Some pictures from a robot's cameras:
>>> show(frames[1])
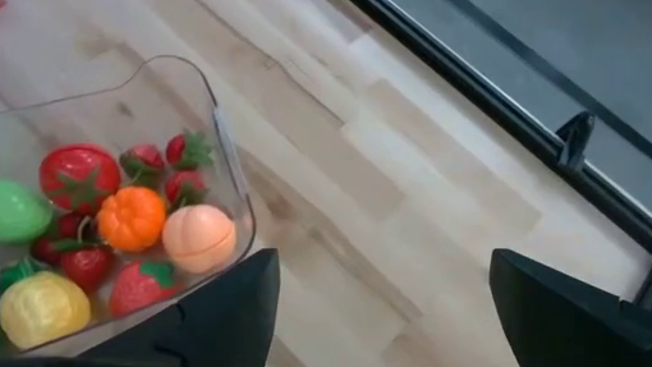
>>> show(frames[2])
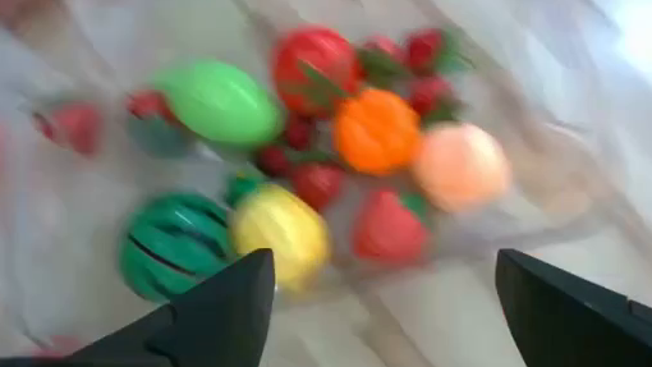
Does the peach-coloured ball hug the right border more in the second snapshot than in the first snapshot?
Yes.

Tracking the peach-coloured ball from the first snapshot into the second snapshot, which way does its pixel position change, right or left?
Right.

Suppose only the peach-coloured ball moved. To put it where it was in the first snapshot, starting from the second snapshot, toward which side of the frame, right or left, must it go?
Left.

